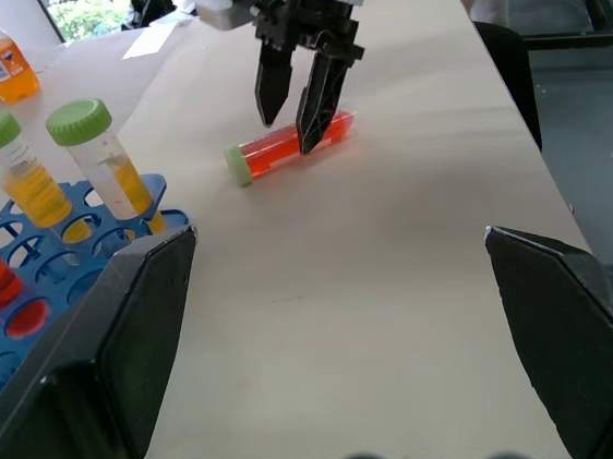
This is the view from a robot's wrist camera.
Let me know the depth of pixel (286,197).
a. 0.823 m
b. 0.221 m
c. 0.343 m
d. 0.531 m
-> c
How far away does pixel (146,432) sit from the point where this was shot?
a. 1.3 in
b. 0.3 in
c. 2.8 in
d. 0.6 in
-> c
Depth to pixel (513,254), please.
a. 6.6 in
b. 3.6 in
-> b
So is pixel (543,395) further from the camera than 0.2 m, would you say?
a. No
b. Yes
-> a
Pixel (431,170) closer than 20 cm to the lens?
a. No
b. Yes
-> a
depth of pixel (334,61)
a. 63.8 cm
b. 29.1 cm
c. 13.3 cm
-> b
